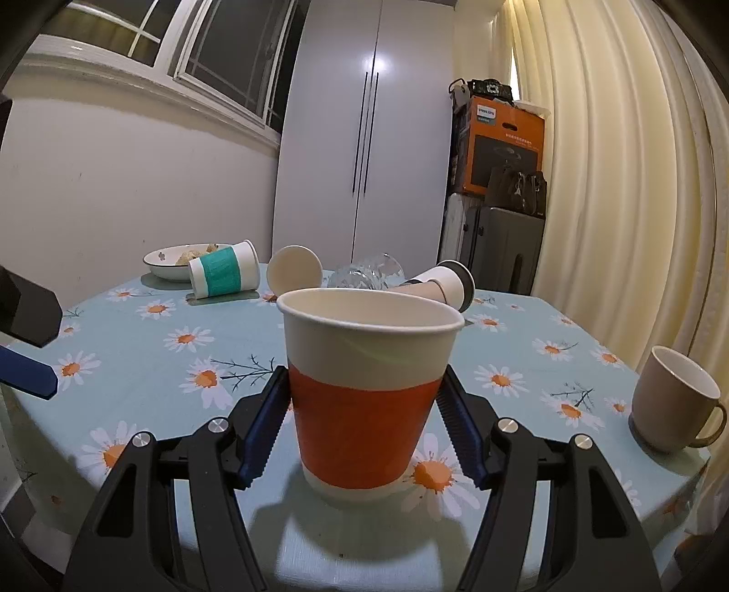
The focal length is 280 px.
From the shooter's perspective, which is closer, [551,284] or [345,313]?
[345,313]

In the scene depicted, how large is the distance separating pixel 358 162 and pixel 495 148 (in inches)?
30.16

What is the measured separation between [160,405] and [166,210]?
84.3 cm

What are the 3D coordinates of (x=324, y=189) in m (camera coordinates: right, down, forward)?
(-0.214, -0.661, 1.528)

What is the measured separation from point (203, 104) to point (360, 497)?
1143mm

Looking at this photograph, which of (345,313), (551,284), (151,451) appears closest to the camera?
(151,451)

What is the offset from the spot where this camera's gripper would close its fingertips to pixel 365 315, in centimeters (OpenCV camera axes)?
(0.1, -3.0, 1.3)

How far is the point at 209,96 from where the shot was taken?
726 millimetres

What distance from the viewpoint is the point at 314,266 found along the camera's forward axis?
355mm

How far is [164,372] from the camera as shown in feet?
0.602

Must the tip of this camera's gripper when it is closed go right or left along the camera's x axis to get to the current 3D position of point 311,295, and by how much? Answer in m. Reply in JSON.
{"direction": "left", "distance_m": 0.024}

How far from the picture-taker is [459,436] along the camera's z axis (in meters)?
0.084

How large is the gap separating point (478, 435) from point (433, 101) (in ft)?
5.859

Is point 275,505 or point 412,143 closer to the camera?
point 275,505

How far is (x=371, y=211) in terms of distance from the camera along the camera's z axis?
5.098 ft

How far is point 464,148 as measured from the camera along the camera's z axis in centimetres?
123.2

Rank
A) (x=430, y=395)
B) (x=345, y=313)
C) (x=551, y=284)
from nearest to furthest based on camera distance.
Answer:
(x=430, y=395)
(x=345, y=313)
(x=551, y=284)

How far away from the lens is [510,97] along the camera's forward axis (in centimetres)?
100.4

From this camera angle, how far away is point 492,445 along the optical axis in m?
0.070

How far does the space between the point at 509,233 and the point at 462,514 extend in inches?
46.38

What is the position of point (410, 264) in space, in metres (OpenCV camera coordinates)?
(0.295, -0.226, 1.638)

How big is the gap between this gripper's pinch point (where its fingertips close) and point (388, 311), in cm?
3.6

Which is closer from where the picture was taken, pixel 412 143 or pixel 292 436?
pixel 292 436

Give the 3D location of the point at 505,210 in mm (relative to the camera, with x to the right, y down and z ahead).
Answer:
(607, -391, 1024)

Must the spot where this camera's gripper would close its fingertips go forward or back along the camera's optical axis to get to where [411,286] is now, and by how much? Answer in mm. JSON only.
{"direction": "forward", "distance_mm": 141}

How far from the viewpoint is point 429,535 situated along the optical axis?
95mm
